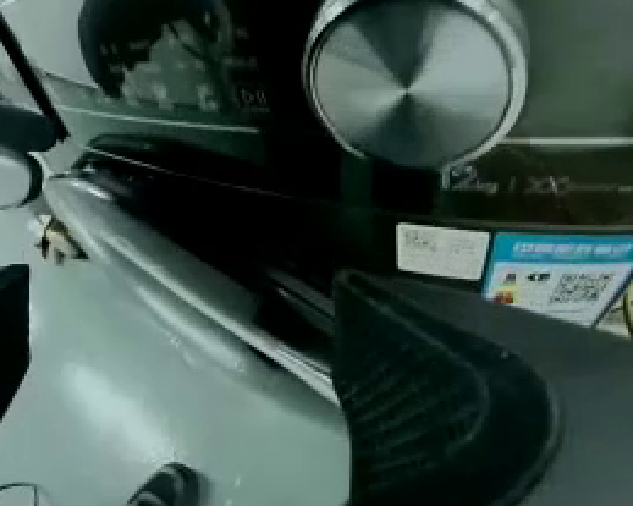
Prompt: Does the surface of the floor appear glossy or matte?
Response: The floor appears glossy, with light reflecting from it.

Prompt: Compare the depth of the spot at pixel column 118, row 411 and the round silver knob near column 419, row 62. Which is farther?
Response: The spot at pixel column 118, row 411.

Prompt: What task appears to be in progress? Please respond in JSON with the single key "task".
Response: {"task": "operating a household appliance that appears to be a washing machine"}

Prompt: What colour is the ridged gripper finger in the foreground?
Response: Black

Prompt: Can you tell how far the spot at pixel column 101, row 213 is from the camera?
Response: 24.5 centimeters.

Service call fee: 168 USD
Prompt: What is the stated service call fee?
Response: 168 USD

